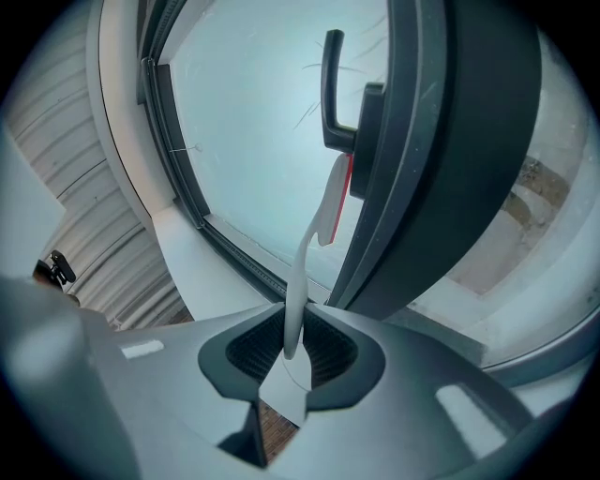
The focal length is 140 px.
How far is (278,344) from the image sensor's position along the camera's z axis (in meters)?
0.090

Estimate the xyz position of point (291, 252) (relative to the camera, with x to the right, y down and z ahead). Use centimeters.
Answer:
(-1.8, 5.0, 39.2)

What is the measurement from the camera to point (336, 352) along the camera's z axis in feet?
0.211

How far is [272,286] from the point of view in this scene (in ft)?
1.389

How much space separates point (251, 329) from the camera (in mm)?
64

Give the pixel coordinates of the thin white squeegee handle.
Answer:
(298, 282)

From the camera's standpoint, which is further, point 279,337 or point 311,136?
point 311,136

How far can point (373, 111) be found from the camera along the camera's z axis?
80 millimetres

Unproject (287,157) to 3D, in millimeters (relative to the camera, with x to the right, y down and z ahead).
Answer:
(-16, -124, 209)

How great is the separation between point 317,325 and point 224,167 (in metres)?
0.423

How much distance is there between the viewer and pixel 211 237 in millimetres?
612

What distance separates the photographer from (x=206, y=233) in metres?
0.631

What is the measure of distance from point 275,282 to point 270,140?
0.380 m

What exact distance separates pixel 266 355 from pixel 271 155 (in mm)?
266

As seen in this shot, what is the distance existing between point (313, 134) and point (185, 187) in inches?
24.61

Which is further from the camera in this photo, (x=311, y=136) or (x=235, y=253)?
(x=235, y=253)

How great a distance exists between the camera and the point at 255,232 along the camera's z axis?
18.25 inches

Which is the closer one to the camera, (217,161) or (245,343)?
(245,343)
